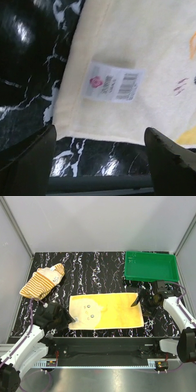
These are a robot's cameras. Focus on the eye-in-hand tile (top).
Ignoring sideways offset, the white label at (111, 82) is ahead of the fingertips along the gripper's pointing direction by 41 mm.
